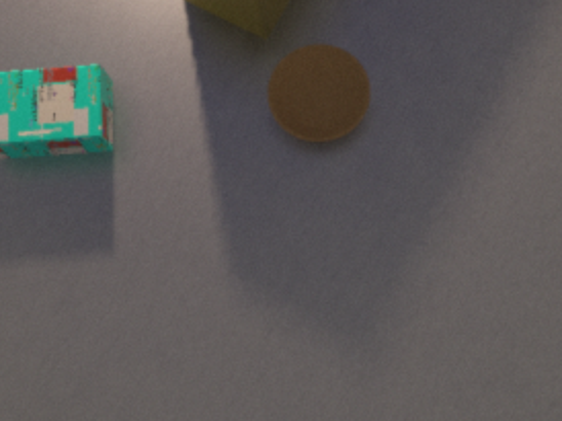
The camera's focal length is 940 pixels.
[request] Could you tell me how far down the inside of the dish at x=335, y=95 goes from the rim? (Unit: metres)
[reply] 0.012
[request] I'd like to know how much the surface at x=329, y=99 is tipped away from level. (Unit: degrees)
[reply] 0
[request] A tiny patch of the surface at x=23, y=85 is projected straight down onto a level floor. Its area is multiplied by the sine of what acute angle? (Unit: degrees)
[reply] 90
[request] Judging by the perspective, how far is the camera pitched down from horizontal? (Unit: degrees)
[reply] 76
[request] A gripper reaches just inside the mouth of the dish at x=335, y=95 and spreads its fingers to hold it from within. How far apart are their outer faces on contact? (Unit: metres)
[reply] 0.074
